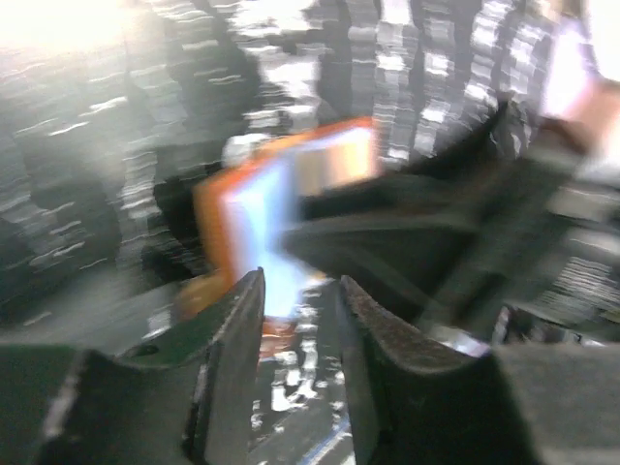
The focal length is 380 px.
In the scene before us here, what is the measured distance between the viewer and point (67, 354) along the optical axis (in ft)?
0.11

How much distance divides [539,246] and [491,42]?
0.31m

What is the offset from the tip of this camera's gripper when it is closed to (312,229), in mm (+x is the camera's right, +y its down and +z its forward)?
(6, -22, 31)

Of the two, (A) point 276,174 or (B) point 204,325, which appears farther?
(A) point 276,174

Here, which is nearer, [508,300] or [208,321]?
[208,321]

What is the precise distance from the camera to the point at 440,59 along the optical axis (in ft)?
1.00

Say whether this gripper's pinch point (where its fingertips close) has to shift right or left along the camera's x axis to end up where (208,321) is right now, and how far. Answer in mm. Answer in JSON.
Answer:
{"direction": "left", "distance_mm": 22}

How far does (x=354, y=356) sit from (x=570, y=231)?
0.305 feet

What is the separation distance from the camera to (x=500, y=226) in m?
0.14

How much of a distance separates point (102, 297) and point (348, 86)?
183 mm

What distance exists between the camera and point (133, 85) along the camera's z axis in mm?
150

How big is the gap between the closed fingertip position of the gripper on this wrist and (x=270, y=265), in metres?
0.05

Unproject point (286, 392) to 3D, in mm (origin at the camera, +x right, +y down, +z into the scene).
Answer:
(-12, 117, 281)

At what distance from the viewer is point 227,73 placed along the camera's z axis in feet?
0.58

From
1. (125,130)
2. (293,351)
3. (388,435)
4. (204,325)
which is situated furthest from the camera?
(293,351)

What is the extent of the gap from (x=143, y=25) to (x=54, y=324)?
0.12 m

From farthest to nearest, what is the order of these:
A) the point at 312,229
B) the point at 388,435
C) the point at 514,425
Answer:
the point at 312,229, the point at 388,435, the point at 514,425

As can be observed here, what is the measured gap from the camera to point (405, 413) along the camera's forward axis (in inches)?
2.12

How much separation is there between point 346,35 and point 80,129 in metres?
0.16

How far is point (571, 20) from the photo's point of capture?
511 millimetres

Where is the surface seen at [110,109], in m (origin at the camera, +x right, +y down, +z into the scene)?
(-0.075, -0.049, 0.146)

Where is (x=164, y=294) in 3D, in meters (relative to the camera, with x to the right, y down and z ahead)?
(-0.068, 0.029, 0.185)

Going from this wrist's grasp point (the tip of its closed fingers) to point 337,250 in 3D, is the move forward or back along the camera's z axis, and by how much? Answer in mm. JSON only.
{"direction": "forward", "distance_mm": 30}

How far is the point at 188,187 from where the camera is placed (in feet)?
0.59

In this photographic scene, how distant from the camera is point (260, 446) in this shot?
0.909 feet

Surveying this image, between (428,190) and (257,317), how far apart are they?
0.11 m

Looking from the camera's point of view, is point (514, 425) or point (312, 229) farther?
point (312, 229)
